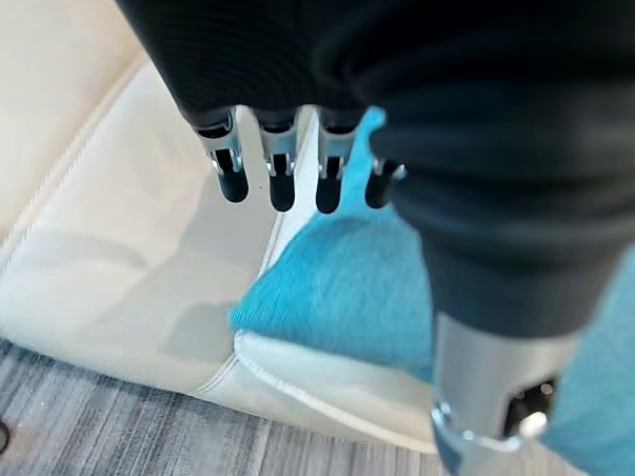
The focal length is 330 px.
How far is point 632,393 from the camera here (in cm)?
16.9

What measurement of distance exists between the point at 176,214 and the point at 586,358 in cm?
29.7

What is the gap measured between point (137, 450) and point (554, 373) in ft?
2.144

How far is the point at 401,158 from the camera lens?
66 mm

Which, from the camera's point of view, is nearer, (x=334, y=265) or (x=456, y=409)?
(x=456, y=409)

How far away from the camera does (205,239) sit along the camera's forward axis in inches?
11.25

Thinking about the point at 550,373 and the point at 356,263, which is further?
the point at 356,263

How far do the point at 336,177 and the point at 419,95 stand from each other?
10.8cm

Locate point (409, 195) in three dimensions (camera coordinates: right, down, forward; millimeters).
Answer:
(19, -9, 67)

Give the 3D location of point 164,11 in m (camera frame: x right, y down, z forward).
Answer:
(-0.028, -0.041, 0.064)

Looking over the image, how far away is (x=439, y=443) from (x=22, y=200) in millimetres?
279

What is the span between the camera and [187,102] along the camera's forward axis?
9.1 cm

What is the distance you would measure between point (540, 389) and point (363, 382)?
18.9 cm

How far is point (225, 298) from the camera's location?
0.285 metres

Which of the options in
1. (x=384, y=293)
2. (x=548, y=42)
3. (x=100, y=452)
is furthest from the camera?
(x=100, y=452)

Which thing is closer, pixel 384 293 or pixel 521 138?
pixel 521 138

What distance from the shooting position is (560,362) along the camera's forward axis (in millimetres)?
63

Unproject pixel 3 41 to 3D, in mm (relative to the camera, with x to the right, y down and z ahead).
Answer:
(-214, -134, 239)

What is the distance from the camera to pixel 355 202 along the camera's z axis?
0.232 meters

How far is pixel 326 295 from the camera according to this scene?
0.213m

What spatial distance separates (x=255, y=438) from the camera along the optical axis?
625 mm

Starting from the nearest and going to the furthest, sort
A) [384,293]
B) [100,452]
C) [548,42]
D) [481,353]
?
[548,42]
[481,353]
[384,293]
[100,452]
